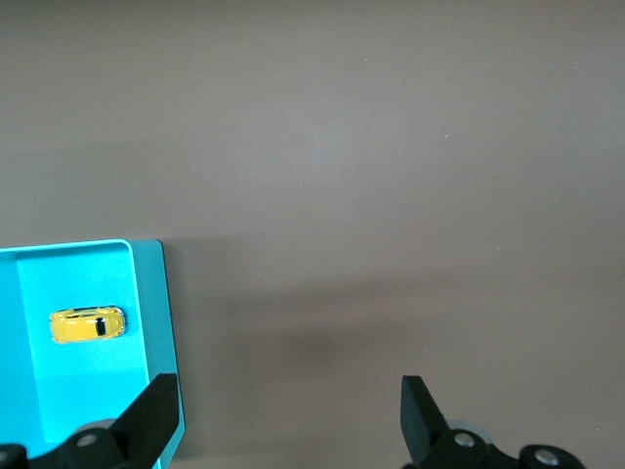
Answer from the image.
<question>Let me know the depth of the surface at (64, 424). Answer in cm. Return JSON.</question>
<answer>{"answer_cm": 58.2}</answer>
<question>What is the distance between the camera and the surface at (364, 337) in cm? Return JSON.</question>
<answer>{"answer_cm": 55.4}</answer>
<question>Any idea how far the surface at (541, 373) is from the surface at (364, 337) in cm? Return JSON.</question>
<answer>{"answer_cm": 26.5}</answer>
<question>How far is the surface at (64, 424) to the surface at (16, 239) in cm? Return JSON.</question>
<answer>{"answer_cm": 29.3}</answer>
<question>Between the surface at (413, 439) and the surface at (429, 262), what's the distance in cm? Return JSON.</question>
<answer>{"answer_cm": 43.0}</answer>
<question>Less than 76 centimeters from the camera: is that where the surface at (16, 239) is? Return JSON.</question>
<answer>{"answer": true}</answer>
